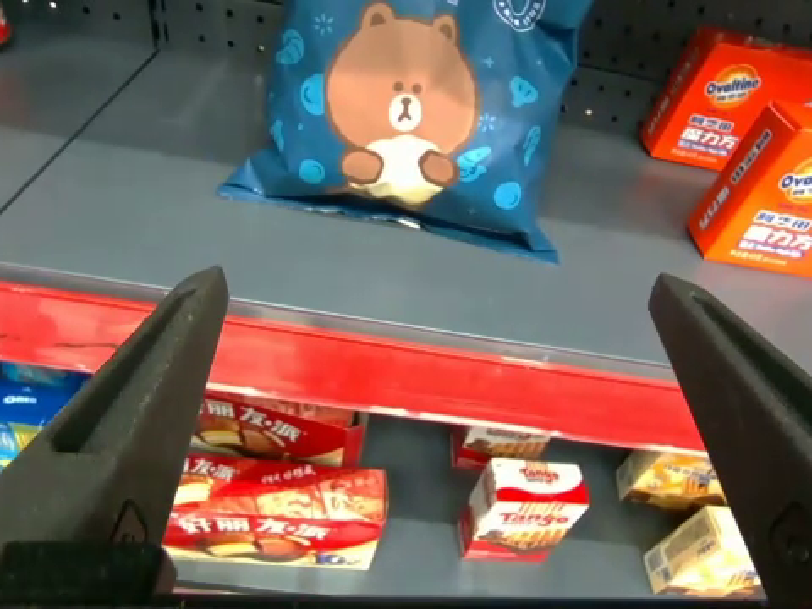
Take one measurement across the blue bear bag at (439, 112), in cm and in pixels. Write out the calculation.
Real size ≈ 16.7 cm
Edges: (272, 89), (553, 128)
Apparent size = sqrt((553 - 272)^2 + (128 - 89)^2) = 284 px
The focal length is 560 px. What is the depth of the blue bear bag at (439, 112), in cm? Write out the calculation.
Depth = focal length * real size / apparent size = 560 * 16.7 / 284 = 32.9 cm
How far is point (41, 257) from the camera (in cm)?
27.4
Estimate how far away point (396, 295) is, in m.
0.303
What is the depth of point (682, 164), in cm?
49.4
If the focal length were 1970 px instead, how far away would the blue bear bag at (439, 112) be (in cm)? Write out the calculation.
Depth = focal length * real size / apparent size = 1970 * 16.7 / 284 = 115.8 cm
